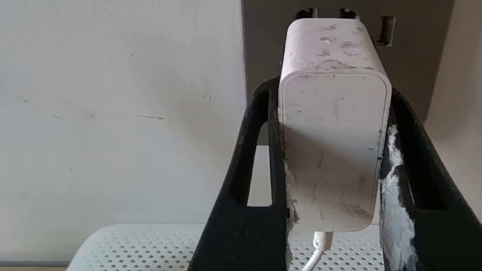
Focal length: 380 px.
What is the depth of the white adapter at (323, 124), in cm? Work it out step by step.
Physical span ~ 2.7 cm
Opposite edges: (280, 123), (385, 126)
Span in the image = sqrt((385 - 280)**2 + (126 - 123)**2) = 105 px
Depth = focal length * physical span / span in the image = 380 * 2.7 / 105 = 9.8 cm
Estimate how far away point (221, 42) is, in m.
0.17
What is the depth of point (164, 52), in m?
0.17
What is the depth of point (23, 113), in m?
0.19
